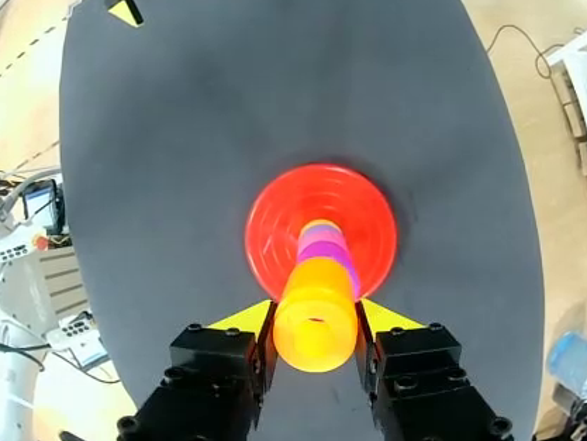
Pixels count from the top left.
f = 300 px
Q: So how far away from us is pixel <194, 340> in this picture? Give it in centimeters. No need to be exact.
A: 9 centimeters
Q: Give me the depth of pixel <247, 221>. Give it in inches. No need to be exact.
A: 14 inches
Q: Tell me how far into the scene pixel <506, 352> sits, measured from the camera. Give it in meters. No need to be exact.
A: 0.32 meters
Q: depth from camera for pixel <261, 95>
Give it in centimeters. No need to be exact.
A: 34 centimeters
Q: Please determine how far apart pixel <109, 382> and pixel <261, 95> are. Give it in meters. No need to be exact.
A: 1.73 meters
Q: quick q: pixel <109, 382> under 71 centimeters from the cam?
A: No
